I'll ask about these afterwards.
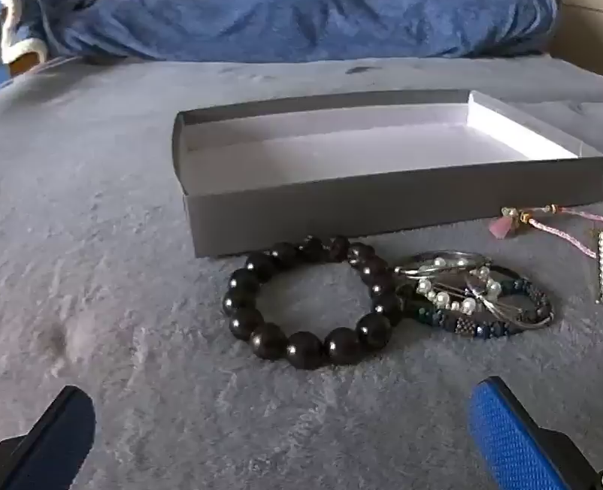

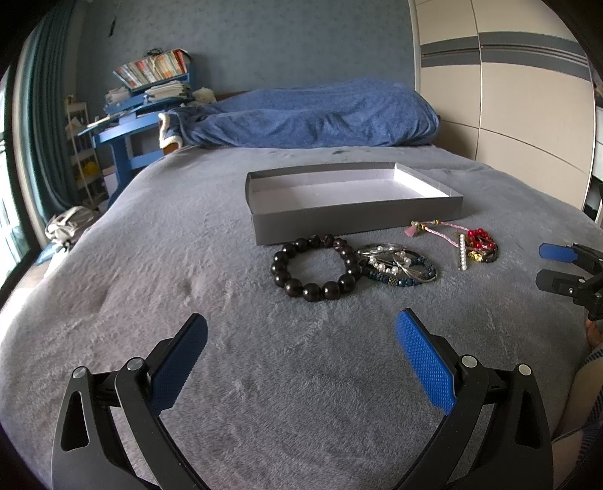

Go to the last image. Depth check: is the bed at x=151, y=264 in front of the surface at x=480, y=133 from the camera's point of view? yes
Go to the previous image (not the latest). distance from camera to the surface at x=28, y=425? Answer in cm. Approximately 14.2 cm.
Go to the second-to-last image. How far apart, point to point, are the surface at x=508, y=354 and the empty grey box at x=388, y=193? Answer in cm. About 11.0 cm apart.
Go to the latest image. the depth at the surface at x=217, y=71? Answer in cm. Approximately 132.1 cm.
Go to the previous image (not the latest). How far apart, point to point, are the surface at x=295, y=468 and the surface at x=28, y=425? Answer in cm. ~10.1 cm
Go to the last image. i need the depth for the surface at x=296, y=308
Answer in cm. Looks like 16.8 cm.
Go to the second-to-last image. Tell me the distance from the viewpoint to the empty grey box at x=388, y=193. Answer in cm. Its depth is about 24.6 cm.
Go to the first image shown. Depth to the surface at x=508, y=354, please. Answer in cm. The depth is 17.2 cm.
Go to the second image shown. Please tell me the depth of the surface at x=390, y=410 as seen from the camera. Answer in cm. Depth: 9.5 cm.
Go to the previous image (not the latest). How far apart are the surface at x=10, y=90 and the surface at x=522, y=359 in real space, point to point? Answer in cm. Straight line: 78.8 cm.
